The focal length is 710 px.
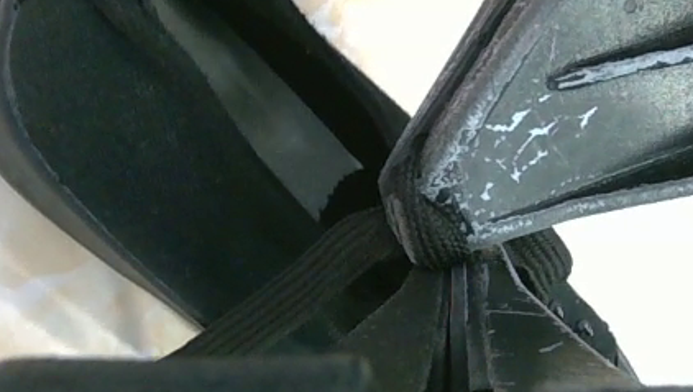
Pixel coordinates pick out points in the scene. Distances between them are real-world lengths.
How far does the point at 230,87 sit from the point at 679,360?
268 mm

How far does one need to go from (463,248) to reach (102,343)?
10.6 centimetres

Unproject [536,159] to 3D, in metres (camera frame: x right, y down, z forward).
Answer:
(0.032, -0.006, 0.115)

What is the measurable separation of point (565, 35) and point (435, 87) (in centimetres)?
2.5

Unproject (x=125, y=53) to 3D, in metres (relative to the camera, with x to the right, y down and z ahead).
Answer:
(-0.037, -0.024, 0.127)

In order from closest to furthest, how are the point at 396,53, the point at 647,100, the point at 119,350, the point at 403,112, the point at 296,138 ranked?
the point at 647,100 < the point at 403,112 < the point at 119,350 < the point at 296,138 < the point at 396,53

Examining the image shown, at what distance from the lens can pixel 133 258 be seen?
6.26 inches

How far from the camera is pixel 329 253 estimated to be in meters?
0.132

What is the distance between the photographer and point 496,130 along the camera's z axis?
0.112 meters

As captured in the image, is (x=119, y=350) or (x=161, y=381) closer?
(x=161, y=381)

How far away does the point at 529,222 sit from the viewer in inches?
4.60

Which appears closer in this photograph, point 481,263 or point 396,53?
point 481,263

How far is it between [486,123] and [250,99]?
0.345 ft

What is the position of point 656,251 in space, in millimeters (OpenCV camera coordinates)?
(149, 27, 326)

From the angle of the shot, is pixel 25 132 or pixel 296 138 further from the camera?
pixel 296 138

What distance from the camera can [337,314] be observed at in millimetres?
135

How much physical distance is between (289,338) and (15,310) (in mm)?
76

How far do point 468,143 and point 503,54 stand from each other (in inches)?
0.59

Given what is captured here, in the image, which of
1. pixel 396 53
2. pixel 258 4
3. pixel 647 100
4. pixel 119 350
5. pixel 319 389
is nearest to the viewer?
pixel 319 389

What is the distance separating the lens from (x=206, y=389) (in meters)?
0.036

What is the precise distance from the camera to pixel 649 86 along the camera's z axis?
11.3 centimetres

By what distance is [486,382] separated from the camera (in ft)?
0.250

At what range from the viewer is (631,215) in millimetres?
314
